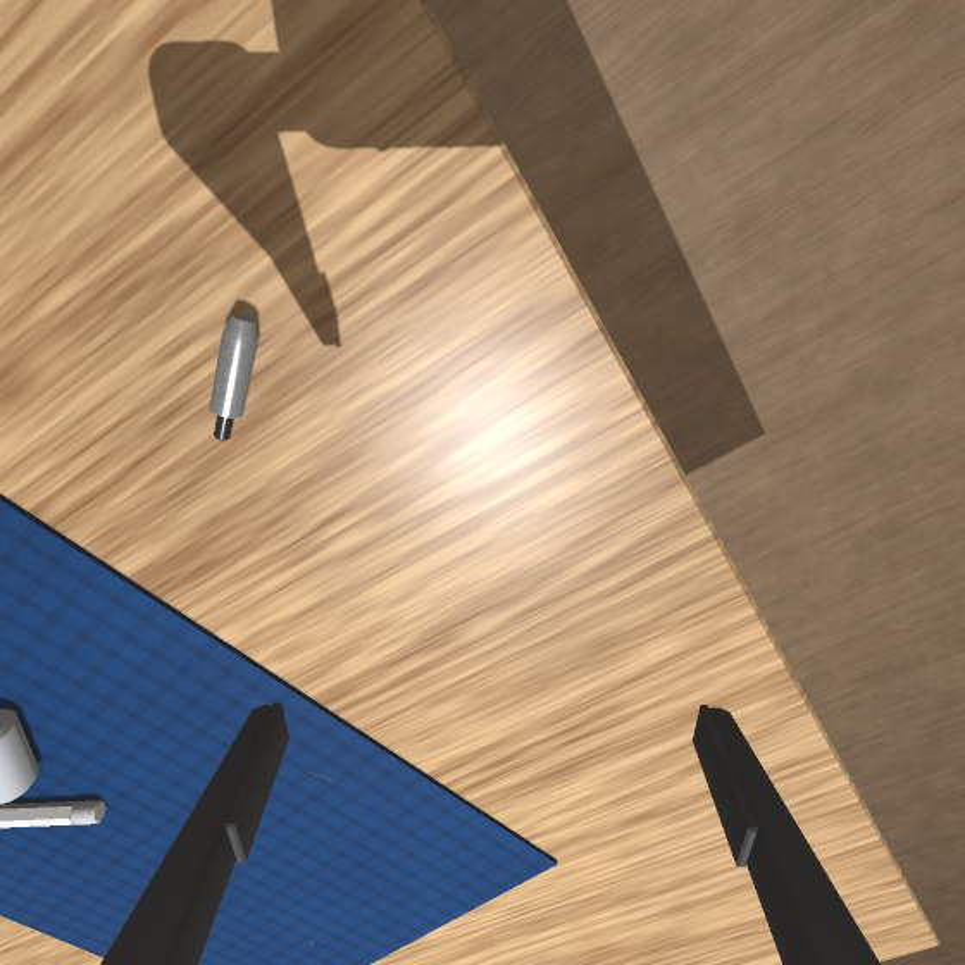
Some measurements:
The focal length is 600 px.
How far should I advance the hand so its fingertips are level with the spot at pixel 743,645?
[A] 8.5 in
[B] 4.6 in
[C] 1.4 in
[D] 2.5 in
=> B
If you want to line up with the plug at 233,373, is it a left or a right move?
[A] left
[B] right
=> A
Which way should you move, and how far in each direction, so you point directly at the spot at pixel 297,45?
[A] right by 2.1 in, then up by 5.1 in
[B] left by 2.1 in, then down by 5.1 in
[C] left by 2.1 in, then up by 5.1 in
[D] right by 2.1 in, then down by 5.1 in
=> C
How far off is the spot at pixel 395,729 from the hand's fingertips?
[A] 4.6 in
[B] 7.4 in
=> B
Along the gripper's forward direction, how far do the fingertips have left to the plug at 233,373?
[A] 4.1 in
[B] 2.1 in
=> A
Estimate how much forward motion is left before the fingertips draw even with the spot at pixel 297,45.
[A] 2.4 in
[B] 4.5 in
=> B
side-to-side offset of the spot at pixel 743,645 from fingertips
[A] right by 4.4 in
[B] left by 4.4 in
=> A
